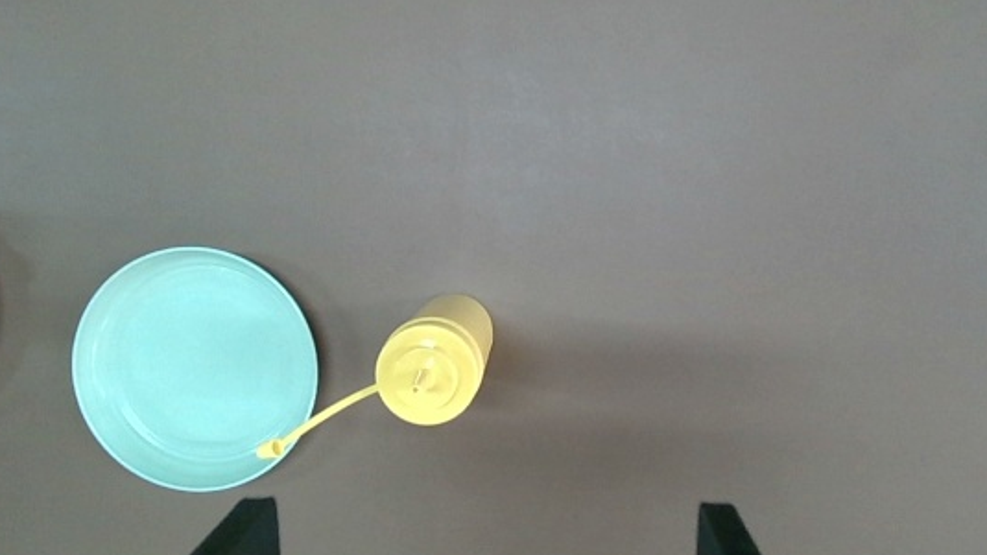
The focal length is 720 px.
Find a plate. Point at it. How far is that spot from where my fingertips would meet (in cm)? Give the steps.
Where the fingertips would meet: pixel (494, 521), depth ≈ 16.4 cm
Plate: pixel (194, 349), depth ≈ 58.5 cm
Forward = object depth − fingertip depth = 58.5 − 16.4 = 42.1 cm
Right of the fingertips ≈ -27.5 cm
Down from the fingertips ≈ 1.3 cm
Distance = √(forward² + right² + down²) = √(42.1² + (-27.5)² + 1.3²) = 50.3 cm
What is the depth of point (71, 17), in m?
0.58
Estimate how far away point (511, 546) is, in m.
0.60
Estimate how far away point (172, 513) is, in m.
0.60
